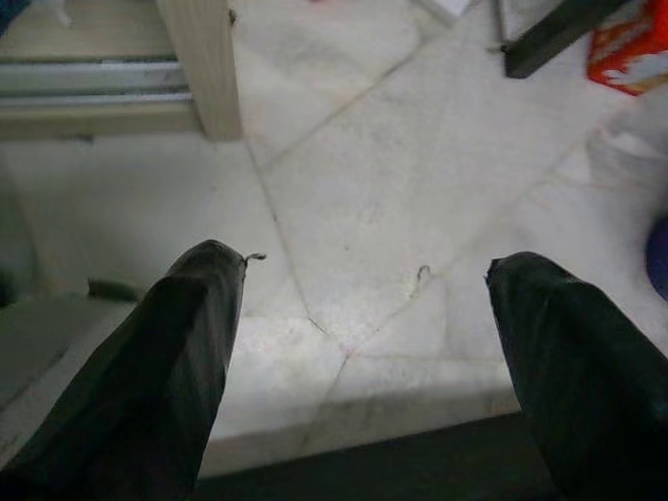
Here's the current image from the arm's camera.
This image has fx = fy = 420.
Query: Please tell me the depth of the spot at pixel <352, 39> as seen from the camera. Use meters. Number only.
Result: 0.619
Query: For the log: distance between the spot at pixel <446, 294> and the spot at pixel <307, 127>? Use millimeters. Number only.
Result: 320
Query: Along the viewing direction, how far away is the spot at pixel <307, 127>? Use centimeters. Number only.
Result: 60.4
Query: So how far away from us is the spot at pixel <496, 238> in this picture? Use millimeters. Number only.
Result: 671
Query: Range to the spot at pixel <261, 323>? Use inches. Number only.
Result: 22.8
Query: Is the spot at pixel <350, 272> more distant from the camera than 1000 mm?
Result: no
